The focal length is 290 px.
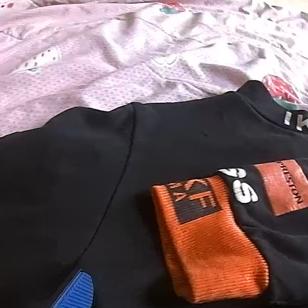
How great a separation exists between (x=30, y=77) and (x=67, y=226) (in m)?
0.184

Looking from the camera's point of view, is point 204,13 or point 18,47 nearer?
point 18,47

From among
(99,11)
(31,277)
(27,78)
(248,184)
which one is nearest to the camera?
(31,277)

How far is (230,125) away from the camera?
252mm

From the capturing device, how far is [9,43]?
1.132 ft

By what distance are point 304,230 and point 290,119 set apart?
0.128 meters

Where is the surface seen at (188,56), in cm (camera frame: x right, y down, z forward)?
(3.8, -11.9, 33.9)

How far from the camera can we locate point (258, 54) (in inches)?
15.11

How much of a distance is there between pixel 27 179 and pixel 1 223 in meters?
0.035

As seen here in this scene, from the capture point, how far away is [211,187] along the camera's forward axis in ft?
0.645

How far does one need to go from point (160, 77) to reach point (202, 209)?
0.553ft

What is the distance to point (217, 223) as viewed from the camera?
7.11 inches

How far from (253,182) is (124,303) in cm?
12.7

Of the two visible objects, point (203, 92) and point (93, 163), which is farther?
point (203, 92)

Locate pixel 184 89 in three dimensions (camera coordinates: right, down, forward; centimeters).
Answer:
(3.0, -6.7, 29.6)

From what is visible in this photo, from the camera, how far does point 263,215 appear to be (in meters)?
0.192

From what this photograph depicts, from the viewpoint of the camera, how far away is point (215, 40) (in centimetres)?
39.7

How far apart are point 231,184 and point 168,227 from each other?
0.177 ft

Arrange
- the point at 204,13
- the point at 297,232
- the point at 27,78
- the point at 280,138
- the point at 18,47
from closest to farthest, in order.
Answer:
the point at 297,232
the point at 280,138
the point at 27,78
the point at 18,47
the point at 204,13

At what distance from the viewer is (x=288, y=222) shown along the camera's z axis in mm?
190

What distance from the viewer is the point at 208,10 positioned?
473 millimetres

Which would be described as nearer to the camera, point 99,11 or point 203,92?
point 203,92

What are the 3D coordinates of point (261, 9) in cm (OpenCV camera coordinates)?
(20.4, -30.7, 52.2)
